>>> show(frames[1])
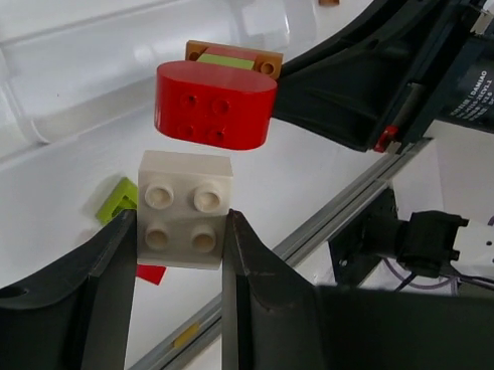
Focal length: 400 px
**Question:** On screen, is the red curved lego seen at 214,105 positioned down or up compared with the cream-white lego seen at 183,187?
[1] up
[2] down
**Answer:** 1

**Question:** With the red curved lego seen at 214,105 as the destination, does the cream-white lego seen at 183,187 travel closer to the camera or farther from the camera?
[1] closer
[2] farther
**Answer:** 2

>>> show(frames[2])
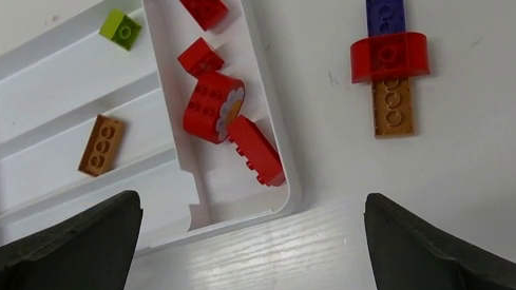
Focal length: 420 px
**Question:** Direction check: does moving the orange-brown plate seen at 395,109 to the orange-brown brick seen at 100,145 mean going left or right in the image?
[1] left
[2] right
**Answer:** 1

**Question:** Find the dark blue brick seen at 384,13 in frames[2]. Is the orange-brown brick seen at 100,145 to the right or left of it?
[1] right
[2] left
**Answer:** 2

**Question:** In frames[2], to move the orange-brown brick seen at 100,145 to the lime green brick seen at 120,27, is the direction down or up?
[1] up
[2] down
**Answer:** 1

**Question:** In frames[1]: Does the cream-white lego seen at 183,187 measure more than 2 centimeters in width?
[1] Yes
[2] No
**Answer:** 1

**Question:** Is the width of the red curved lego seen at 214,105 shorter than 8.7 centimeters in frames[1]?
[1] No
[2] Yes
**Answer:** 2

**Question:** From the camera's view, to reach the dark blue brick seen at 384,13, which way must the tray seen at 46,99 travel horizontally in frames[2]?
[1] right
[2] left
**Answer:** 1

